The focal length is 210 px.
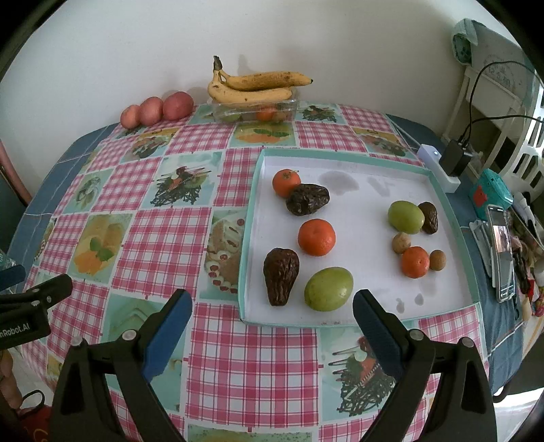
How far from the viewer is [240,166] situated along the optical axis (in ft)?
1.000

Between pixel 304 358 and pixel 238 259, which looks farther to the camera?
pixel 238 259

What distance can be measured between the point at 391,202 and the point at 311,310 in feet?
0.633

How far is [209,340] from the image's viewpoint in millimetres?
174

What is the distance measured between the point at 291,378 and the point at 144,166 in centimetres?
39.2

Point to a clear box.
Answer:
(253, 111)

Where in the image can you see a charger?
[457,158]

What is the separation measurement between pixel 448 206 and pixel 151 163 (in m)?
0.500

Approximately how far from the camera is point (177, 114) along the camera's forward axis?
402 millimetres

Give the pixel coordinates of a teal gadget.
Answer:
(490, 194)

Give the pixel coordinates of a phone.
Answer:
(502, 250)

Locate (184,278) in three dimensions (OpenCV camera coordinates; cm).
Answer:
(-9.4, 4.9, 21.0)

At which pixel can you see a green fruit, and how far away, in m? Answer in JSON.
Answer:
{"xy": [328, 288], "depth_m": 0.169}

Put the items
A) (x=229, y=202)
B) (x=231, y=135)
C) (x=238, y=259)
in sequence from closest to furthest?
(x=238, y=259) < (x=229, y=202) < (x=231, y=135)

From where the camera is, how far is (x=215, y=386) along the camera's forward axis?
14.9 cm

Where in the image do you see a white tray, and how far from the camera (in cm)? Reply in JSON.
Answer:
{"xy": [371, 190], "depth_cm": 27.2}

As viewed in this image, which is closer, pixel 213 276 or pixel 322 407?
pixel 322 407

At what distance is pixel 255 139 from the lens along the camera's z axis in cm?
33.6

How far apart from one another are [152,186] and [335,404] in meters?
0.375

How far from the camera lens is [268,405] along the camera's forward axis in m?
0.139

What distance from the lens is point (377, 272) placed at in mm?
208

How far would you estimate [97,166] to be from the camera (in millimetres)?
336

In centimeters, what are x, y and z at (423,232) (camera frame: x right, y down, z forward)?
(21.1, -0.2, 23.3)
